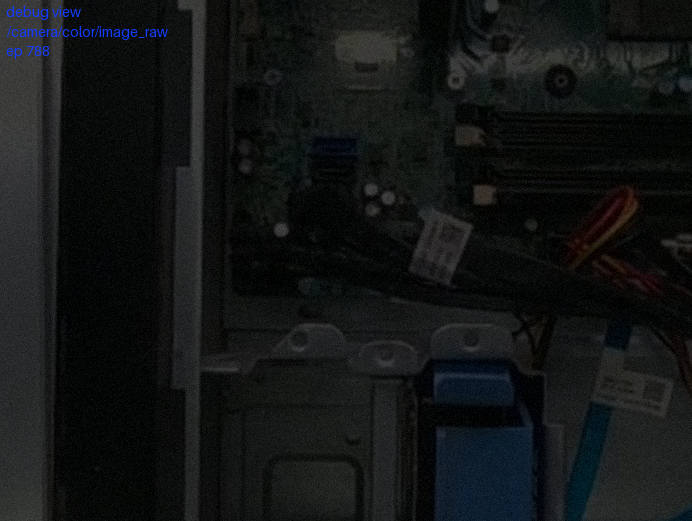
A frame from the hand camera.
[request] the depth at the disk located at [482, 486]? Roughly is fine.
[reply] 0.19 metres
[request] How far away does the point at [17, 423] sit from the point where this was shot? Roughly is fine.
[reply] 0.36 metres
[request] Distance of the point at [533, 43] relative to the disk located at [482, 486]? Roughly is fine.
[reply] 0.20 metres
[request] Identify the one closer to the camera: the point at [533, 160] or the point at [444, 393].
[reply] The point at [444, 393]
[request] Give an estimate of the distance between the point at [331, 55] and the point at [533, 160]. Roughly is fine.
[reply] 0.08 metres
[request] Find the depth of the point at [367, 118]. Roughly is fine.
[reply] 0.34 metres
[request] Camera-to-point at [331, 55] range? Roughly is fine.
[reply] 0.35 metres
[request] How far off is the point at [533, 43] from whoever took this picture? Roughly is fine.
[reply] 0.34 metres
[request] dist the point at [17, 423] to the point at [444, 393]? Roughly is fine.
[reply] 0.23 metres
